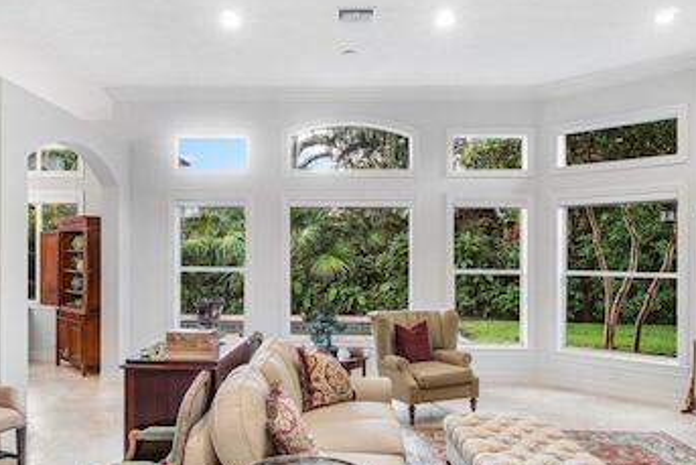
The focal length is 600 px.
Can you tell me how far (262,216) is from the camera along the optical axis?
7123 millimetres

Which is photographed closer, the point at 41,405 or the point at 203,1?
the point at 203,1

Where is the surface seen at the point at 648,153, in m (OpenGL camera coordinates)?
(3.12, 0.82, -5.95)

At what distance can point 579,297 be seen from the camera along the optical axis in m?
6.56

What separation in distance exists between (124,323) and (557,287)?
4.91m

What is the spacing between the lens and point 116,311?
7.05m

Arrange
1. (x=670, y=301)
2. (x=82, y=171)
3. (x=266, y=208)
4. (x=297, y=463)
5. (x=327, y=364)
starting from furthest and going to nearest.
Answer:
(x=82, y=171) → (x=266, y=208) → (x=670, y=301) → (x=327, y=364) → (x=297, y=463)

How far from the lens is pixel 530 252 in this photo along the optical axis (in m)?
6.74

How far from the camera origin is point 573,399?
5896mm

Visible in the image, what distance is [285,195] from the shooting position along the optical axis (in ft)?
23.2

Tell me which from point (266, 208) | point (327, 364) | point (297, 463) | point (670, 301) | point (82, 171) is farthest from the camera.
point (82, 171)

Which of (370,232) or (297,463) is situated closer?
(297,463)

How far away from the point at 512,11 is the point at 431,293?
3298 mm

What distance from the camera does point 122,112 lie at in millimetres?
7346

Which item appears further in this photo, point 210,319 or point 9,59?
point 9,59

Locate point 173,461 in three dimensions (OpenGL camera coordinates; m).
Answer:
(-0.74, -0.99, -2.68)

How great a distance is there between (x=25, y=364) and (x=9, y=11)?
2.81 meters

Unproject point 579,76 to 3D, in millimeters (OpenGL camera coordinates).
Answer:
(2486, 1669, -6241)

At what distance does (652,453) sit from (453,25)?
3720mm

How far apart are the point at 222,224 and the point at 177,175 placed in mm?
746

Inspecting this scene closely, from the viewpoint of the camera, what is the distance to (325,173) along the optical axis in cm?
702

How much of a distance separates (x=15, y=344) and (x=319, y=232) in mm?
3243

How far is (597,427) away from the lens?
495 cm
